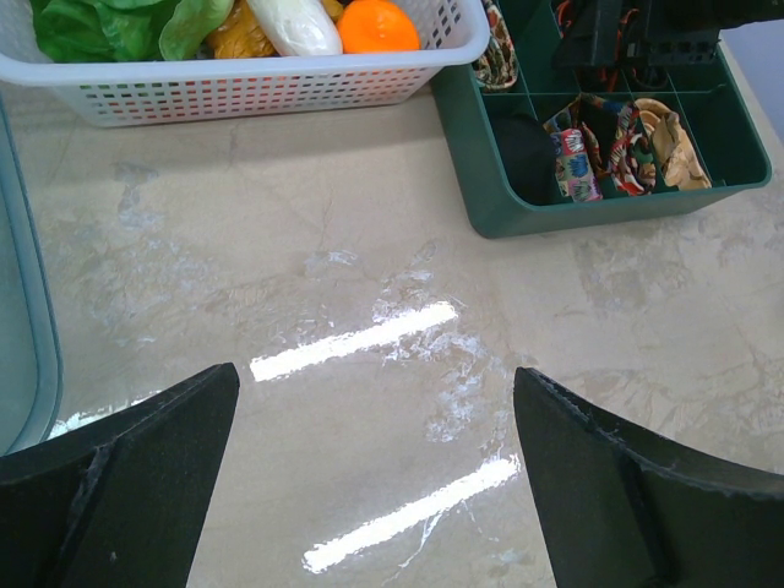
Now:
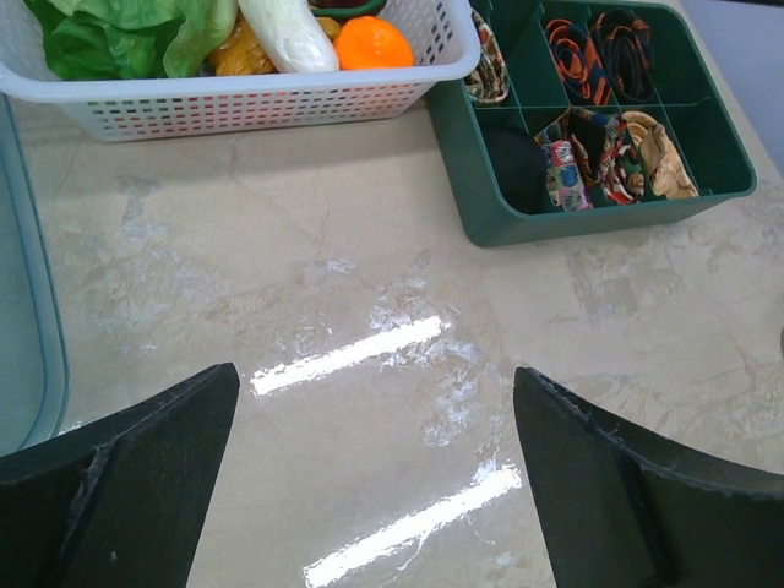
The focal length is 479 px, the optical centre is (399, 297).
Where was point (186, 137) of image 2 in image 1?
[184, 123]
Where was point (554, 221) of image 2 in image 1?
[562, 212]
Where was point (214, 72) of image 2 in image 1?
[213, 55]
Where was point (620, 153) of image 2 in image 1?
[632, 142]
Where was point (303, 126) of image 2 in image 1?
[305, 112]
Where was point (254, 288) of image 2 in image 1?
[254, 279]
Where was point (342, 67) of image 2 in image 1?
[345, 51]
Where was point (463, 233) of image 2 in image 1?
[469, 223]
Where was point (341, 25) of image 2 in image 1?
[344, 6]
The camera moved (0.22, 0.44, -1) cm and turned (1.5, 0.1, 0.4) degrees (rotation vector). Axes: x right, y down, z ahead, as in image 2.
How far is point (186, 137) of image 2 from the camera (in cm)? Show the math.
Match in image 1: (184, 123)
Lens distortion: small
Corrected for the turn = (184, 123) rotated by (-1.5, -0.1, -0.4) degrees = (184, 138)
Disparity in x = 184 - 186 = -2 px, too small to triangulate
Depth ≈ 40.7 cm
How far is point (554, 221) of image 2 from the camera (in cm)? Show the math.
Match in image 1: (562, 212)
Lens distortion: small
Corrected for the turn = (562, 212) rotated by (-1.5, -0.1, -0.4) degrees = (560, 224)
Disparity in x = 560 - 554 = 6 px, too small to triangulate
Depth ≈ 39.6 cm
